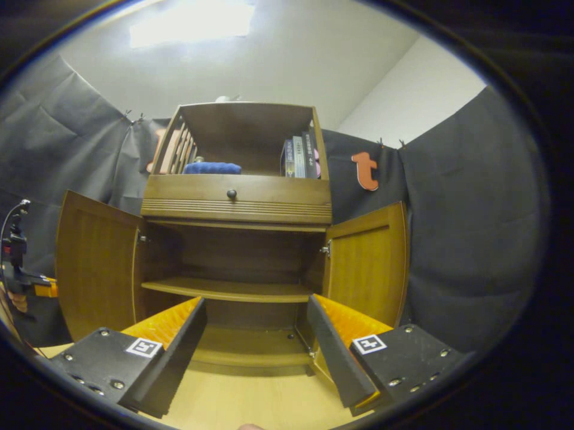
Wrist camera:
Operator: Compare the cabinet at (236, 239) with the surface at (162, 303): which one is closer to the camera?
[A] the cabinet at (236, 239) [B] the surface at (162, 303)
Robot: [B]
Operator: ok so the surface at (328, 239) and the surface at (262, 98), which one is further away from the camera in this shot
[A] the surface at (328, 239) [B] the surface at (262, 98)
Robot: [B]
Operator: Can you tell me whether the surface at (107, 248) or the surface at (305, 88) is closer to the camera?
[A] the surface at (107, 248) [B] the surface at (305, 88)
Robot: [A]
Operator: Camera-to-surface at (255, 159) range?
[A] 954 millimetres [B] 1524 millimetres
Robot: [A]
Operator: Find the distance between the surface at (124, 333) and the camera.
[A] 33 millimetres [B] 21 millimetres [C] 52 millimetres
Robot: [C]
Operator: The cabinet at (236, 239) is how far from the surface at (107, 248)?
[A] 556 millimetres [B] 309 millimetres
Robot: [A]
